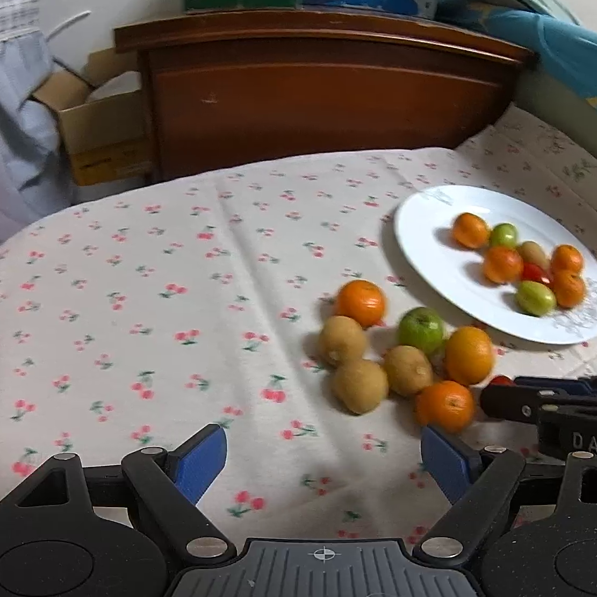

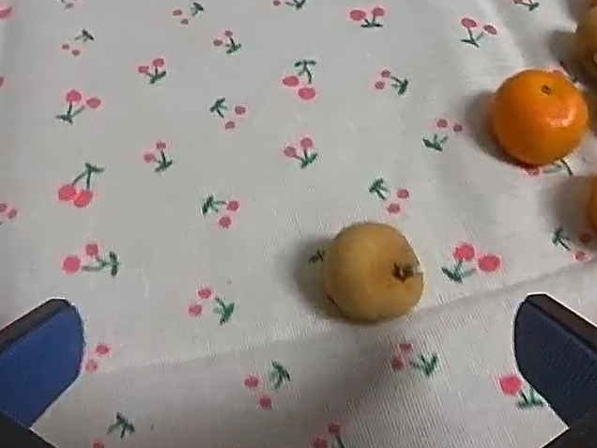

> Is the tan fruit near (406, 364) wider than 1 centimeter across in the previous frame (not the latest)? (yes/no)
Yes
